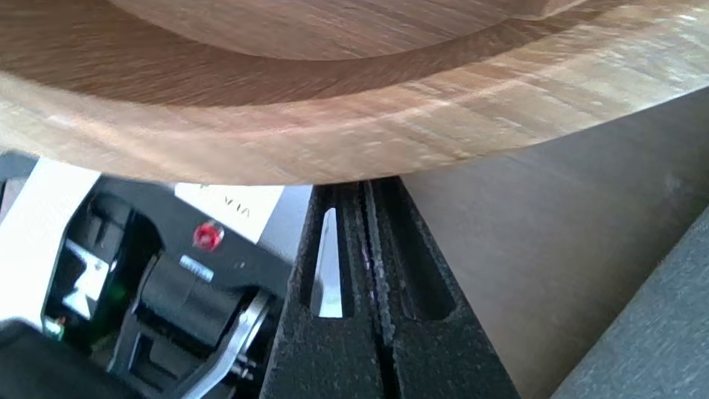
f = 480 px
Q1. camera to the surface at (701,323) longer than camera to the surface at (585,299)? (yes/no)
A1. no

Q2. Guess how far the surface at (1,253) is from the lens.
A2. 62.9 centimetres

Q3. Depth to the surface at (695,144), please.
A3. 64.9 centimetres

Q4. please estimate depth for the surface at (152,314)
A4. 67.4 centimetres

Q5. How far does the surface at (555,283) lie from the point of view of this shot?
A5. 74.9 centimetres

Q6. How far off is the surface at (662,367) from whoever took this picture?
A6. 50.8 centimetres

